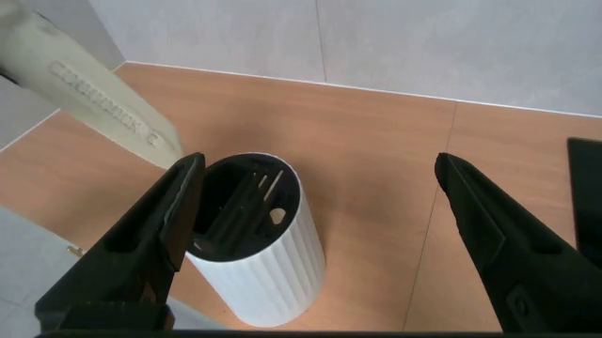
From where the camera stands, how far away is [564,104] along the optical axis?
1.716ft

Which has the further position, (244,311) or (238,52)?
(238,52)

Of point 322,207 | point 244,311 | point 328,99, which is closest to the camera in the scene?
point 244,311

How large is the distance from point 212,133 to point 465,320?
592mm

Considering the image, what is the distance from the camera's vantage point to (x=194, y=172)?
0.127m

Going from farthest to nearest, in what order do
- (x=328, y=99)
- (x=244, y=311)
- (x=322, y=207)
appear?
(x=328, y=99) > (x=322, y=207) > (x=244, y=311)

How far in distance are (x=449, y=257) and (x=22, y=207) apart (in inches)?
33.15

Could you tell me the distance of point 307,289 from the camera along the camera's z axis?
39.3cm

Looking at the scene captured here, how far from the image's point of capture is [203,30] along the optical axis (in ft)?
2.535

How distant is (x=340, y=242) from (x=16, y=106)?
37.75 inches

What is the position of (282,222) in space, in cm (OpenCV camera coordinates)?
(-1.9, 6.2, 34.2)

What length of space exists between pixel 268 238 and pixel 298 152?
312 millimetres

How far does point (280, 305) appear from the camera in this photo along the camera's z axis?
376 millimetres

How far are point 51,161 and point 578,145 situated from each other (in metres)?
1.107

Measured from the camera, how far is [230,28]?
0.731m

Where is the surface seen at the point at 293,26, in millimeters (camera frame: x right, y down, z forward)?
(-13, -298, 651)

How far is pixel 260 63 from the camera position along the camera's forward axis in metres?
0.772

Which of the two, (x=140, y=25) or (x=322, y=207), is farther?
(x=140, y=25)

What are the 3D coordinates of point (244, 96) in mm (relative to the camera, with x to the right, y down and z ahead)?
(-145, -184, 800)

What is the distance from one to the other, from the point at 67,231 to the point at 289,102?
52.9 cm

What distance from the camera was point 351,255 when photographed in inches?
17.71

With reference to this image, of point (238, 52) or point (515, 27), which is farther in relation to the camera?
point (238, 52)

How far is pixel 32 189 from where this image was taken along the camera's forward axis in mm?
702
